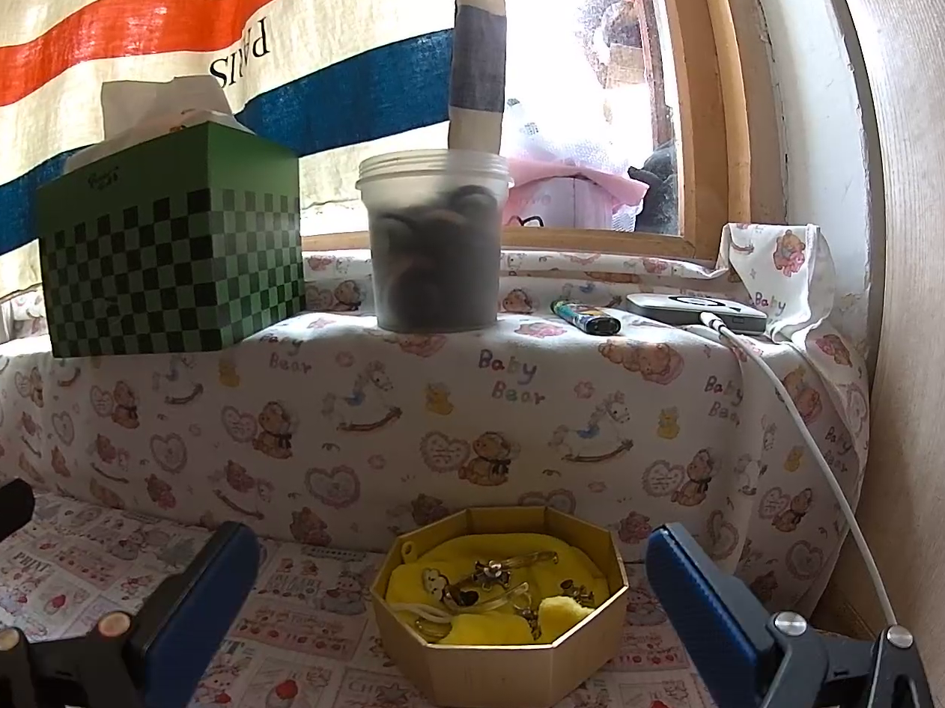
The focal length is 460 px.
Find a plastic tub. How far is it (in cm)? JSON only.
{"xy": [433, 206], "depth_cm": 23.6}
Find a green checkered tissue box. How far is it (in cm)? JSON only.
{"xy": [171, 247], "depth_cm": 21.2}
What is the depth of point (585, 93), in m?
0.365
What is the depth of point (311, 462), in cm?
26.9
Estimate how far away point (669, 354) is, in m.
0.229
